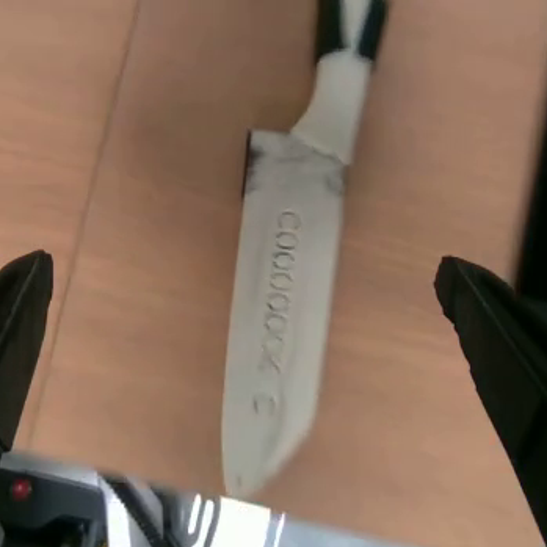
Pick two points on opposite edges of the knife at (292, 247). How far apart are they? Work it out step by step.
Physical size ≈ 4.6 cm
Endpoints: (239, 239), (338, 254)
Size in the image = sqrt((338 - 239)^2 + (254 - 239)^2) = 100 px
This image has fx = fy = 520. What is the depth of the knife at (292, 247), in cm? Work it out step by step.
Depth = focal length * physical size / size in the image = 520 * 4.6 / 100 = 23.9 cm
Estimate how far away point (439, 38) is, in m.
0.256
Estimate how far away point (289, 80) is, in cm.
25.6
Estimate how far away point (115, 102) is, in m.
0.256
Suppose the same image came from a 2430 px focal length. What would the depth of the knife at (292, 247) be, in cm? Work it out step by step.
Depth = focal length * physical size / size in the image = 2430 * 4.6 / 100 = 111.8 cm
